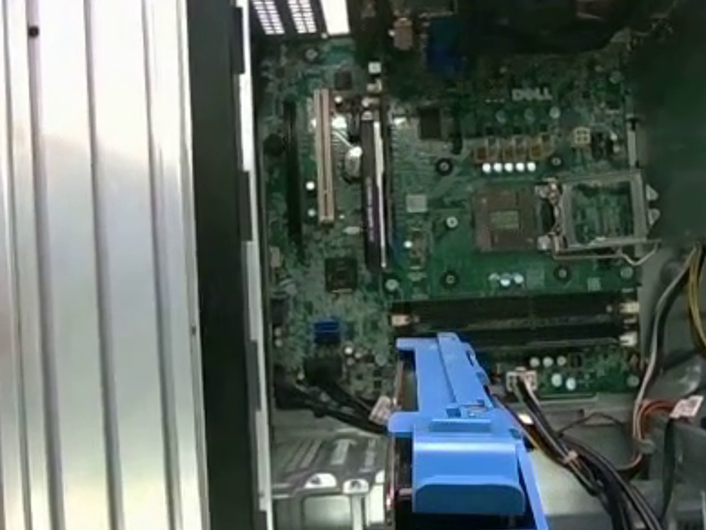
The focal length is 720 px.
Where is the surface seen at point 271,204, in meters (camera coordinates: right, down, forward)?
(-0.053, -0.040, 0.481)

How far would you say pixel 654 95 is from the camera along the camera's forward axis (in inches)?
17.43

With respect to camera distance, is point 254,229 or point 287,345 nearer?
point 254,229

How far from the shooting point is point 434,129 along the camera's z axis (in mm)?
479

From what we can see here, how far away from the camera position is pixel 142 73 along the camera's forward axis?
1.682 feet

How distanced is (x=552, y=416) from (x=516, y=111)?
0.204 m

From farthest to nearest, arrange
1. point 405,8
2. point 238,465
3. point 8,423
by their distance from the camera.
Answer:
point 8,423 > point 405,8 > point 238,465

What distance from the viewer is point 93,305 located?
504mm

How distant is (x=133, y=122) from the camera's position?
20.11 inches

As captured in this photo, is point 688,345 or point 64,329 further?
point 64,329

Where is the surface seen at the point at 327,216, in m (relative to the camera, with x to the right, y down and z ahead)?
(-0.016, -0.031, 0.466)

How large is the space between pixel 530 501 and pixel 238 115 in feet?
0.831

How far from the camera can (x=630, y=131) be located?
478 mm

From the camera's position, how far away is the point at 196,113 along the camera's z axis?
1.066 feet

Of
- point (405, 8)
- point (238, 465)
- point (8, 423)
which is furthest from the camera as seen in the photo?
point (8, 423)

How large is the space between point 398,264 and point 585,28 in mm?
183

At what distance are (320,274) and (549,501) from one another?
0.219 m

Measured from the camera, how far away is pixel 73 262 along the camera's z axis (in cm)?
50.7

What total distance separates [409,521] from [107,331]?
428 millimetres

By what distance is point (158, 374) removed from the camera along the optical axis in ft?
1.636

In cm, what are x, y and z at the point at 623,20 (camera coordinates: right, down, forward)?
(14.9, -13.4, 38.9)

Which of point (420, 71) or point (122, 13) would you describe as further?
point (122, 13)

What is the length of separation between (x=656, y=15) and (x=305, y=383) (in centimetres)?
31.0
